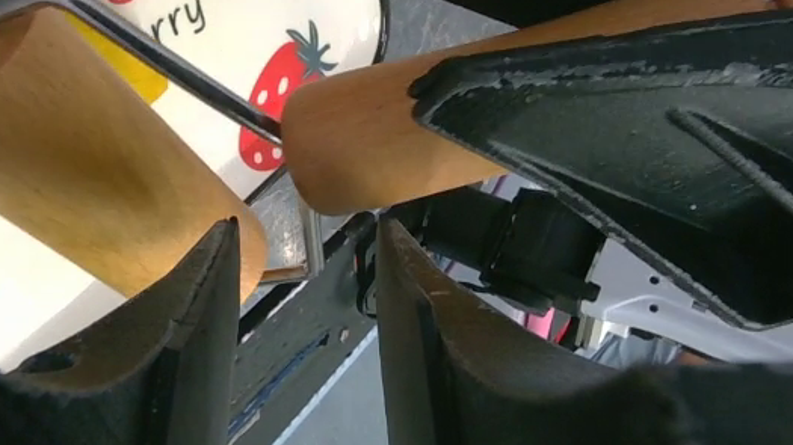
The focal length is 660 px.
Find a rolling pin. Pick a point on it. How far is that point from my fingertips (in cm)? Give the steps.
Where the fingertips would meet: pixel (308, 231), depth ≈ 14.9 cm
Rolling pin: pixel (15, 113), depth ≈ 11.7 cm
Ahead = object depth - fingertip depth = 11.7 - 14.9 = -3.2 cm
Right of the fingertips ≈ -5.2 cm
Down from the fingertips ≈ -2.5 cm
Straight-line distance = √(ahead² + right² + down²) = √((-3.2)² + (-5.2)² + (-2.5)²) = 6.6 cm
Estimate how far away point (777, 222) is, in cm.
11.2
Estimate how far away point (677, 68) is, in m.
0.085
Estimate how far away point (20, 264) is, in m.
0.257
